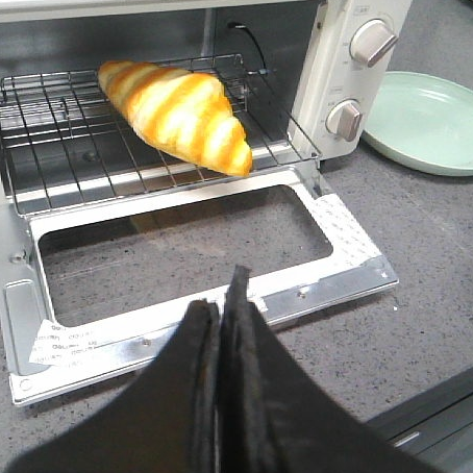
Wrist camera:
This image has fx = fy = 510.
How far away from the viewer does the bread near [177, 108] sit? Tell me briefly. Estimated at 38.3 centimetres.
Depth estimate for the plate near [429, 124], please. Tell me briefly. Estimated at 62.2 centimetres.
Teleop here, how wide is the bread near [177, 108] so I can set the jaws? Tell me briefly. Around 6.5 centimetres across.
